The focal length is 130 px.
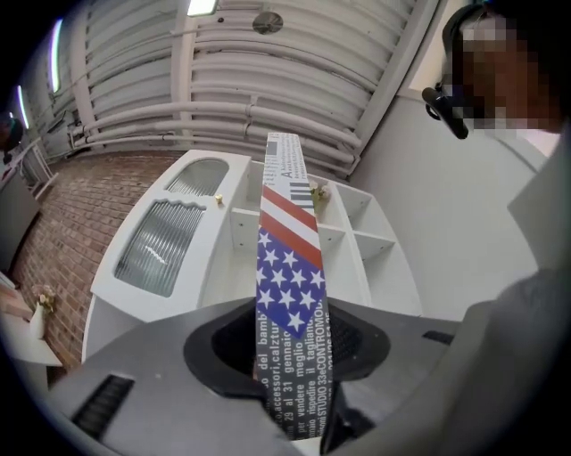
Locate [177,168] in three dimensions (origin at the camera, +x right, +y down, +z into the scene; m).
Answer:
(-0.427, -0.228, 0.416)

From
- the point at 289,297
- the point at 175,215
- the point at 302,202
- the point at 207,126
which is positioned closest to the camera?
the point at 289,297

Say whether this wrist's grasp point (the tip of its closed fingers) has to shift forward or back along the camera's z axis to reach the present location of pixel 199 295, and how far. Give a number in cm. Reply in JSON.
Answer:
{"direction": "forward", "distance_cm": 10.6}

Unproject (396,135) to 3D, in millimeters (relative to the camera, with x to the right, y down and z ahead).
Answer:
(953, -792, 835)

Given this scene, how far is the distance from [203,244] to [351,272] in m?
0.423

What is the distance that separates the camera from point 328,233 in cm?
46.4

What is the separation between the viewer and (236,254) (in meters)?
0.540

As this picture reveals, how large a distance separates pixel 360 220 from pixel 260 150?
1036mm

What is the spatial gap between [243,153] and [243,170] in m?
0.860

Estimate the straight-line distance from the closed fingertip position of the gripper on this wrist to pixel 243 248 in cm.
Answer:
46.6

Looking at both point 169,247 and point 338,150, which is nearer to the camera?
point 169,247

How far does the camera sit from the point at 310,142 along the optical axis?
104.8cm

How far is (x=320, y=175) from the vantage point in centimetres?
136.4

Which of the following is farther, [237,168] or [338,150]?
[338,150]

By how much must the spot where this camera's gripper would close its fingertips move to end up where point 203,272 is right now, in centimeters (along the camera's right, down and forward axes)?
(-17.7, 4.0, 13.3)

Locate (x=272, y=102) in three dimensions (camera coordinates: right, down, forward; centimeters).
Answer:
(-14.1, -125.9, 107.0)

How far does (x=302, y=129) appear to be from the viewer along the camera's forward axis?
114.9 centimetres

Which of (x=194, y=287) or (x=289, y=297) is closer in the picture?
(x=289, y=297)

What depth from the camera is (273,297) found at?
3.00 inches

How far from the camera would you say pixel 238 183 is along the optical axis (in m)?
0.436

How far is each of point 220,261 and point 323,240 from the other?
0.359m

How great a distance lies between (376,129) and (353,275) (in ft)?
5.090

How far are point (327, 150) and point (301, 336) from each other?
4.314 ft

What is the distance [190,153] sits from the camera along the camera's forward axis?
1.631 feet

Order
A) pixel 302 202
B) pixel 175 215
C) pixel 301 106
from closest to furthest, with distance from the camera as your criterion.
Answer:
pixel 302 202 < pixel 175 215 < pixel 301 106

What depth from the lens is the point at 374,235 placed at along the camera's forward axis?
0.487m

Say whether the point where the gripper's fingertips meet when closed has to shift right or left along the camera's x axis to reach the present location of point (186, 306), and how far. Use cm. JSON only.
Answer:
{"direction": "left", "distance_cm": 19.5}
